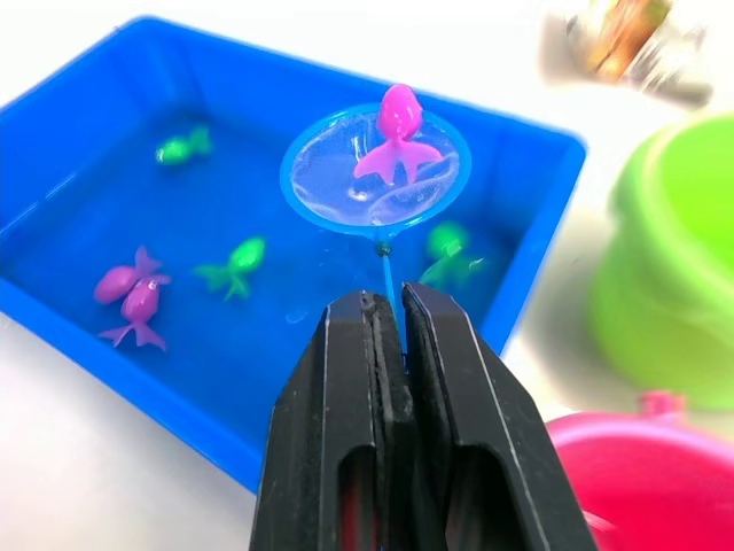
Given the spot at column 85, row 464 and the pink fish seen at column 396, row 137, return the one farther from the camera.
The spot at column 85, row 464 is the more distant one.
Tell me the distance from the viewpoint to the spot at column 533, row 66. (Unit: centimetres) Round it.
I'd estimate 37 centimetres.
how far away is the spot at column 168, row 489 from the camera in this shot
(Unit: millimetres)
It's about 207 millimetres away.
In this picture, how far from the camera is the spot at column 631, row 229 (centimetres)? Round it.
It's 16 centimetres away.
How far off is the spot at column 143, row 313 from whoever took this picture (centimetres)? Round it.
23 centimetres, roughly.
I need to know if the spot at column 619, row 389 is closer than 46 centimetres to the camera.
yes
